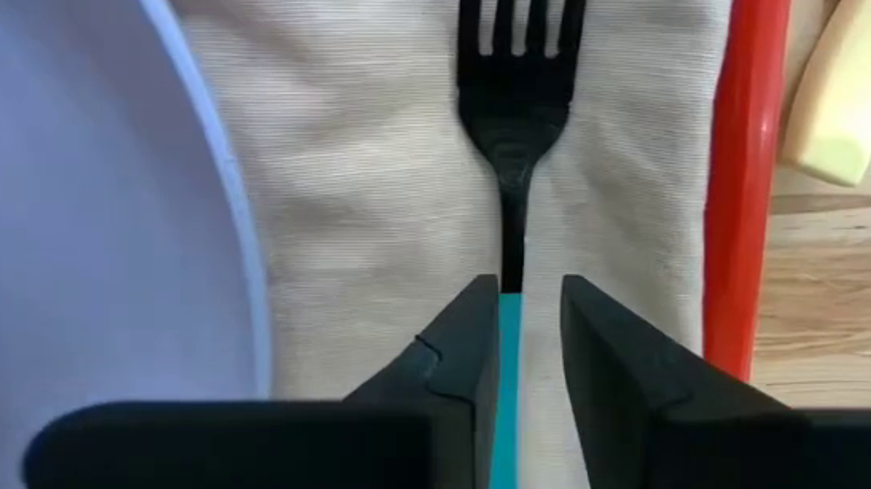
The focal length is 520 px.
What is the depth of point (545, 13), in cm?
10.8
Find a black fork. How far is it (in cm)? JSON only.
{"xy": [515, 88], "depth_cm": 11.0}
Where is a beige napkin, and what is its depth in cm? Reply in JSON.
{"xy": [314, 2], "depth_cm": 9.5}
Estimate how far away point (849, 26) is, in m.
0.12
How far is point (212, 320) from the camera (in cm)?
10.8
